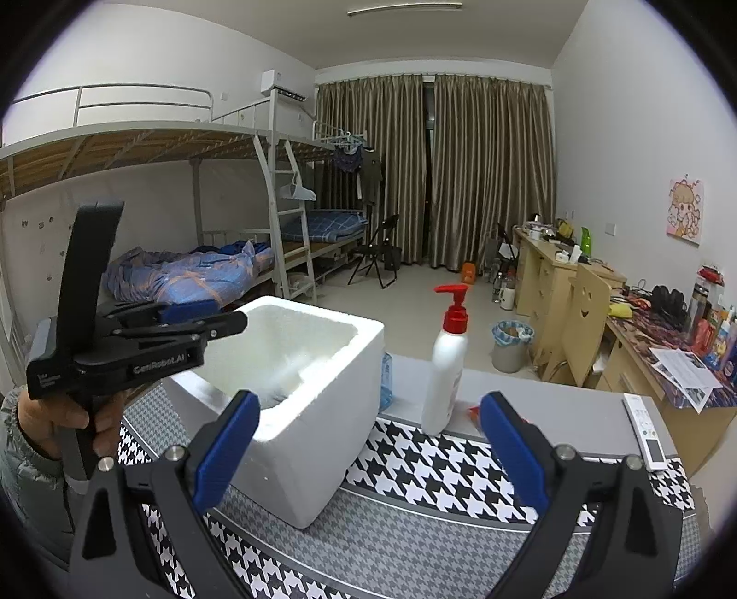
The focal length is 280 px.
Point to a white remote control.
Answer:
(644, 431)

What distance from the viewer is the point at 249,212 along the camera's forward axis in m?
2.842

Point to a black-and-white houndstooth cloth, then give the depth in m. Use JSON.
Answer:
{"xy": [413, 461], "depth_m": 0.307}

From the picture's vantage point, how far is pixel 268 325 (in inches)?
13.21

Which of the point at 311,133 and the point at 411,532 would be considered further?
the point at 311,133

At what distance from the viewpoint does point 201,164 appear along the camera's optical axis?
2.075 m

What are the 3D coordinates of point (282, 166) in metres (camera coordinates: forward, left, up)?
(2.986, 1.056, 1.789)

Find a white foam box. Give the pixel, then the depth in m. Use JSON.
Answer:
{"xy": [317, 442], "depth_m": 0.203}

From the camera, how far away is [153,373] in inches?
4.62

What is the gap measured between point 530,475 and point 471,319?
2.437 metres

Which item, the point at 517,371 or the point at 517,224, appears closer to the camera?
the point at 517,371

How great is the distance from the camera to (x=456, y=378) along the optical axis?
0.310 meters

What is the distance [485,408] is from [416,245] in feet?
12.410

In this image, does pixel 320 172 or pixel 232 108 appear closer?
pixel 232 108

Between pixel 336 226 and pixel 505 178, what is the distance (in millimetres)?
2224

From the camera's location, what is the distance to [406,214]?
359.4 centimetres

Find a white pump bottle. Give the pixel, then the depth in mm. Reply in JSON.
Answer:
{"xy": [444, 372], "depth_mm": 302}

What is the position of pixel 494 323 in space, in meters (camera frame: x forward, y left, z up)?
(2.281, -1.085, -0.084)

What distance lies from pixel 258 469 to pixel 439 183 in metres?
3.718

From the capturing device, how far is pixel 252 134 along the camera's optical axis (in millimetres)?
1489

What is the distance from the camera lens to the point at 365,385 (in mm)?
270
